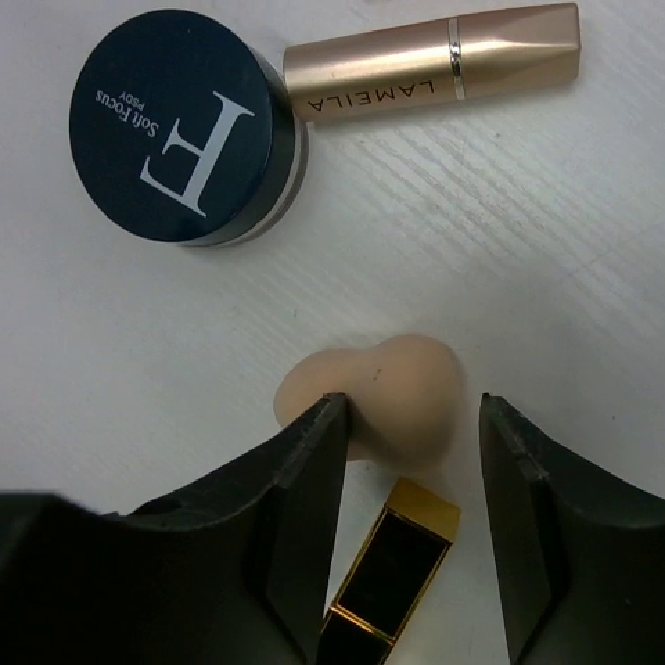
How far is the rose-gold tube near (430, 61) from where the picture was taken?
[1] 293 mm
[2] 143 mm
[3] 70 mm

2

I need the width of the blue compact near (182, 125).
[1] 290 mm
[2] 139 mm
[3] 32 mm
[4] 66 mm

4

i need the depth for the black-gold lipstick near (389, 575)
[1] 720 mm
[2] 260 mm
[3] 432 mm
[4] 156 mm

4

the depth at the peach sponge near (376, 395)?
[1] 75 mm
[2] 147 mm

2

